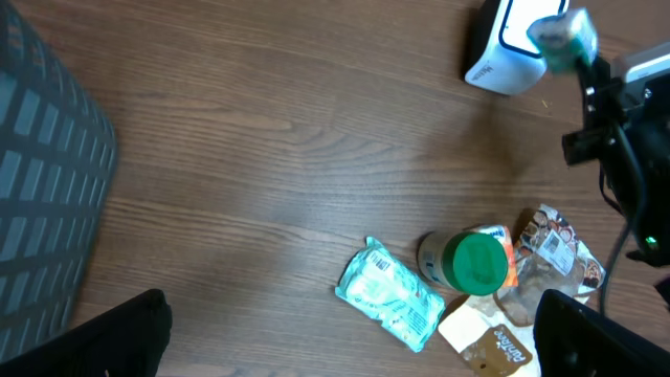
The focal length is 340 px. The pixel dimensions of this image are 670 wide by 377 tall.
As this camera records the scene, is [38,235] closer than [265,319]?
Yes

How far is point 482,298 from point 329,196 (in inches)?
8.97

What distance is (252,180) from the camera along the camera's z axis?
1.300 ft

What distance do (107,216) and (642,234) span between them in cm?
51.2

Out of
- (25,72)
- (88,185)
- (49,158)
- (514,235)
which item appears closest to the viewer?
(25,72)

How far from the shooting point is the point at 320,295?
0.398 meters

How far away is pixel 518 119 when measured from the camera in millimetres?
483

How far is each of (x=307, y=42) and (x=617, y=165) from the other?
14.04 inches

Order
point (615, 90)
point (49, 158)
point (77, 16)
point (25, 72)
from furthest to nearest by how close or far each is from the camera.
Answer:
point (77, 16)
point (615, 90)
point (49, 158)
point (25, 72)

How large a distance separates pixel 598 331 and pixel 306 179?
355mm

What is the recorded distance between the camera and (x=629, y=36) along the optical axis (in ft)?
1.785

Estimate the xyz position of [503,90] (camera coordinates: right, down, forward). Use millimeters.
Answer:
(231, -138, 469)

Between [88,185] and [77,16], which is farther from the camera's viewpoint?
[77,16]

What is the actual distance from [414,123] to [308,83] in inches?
5.76

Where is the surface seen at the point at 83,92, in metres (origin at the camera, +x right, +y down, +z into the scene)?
(-0.213, -0.082, 0.283)

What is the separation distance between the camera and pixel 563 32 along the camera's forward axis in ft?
1.081

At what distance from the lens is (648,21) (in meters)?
0.556

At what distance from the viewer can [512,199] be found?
0.467 m

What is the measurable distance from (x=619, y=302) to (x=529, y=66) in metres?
0.365

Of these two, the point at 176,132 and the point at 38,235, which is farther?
the point at 176,132

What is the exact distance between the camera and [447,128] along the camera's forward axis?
1.502ft

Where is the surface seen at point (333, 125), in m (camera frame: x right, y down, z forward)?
(-0.004, -0.081, 0.424)

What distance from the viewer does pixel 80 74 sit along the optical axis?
36.9 centimetres
